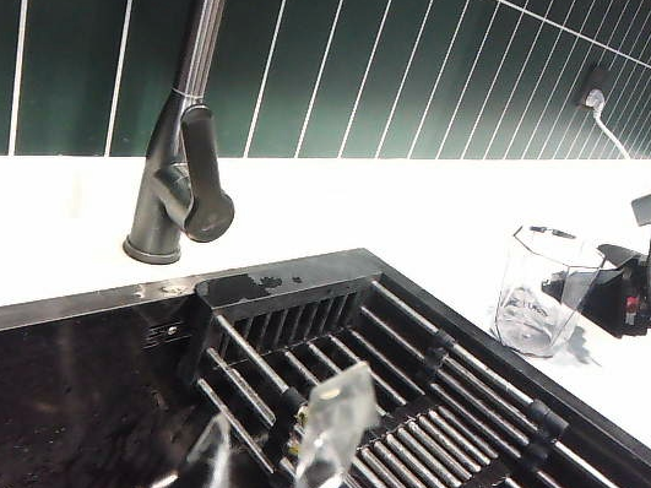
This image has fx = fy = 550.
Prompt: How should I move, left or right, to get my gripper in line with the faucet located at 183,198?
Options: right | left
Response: left

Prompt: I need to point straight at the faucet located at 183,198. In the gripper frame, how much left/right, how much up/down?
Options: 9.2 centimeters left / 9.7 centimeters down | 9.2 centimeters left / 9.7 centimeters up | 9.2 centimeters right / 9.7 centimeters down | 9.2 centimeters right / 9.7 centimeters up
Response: 9.2 centimeters left / 9.7 centimeters down

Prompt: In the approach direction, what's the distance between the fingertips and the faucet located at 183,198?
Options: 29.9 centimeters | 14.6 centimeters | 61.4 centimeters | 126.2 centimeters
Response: 29.9 centimeters

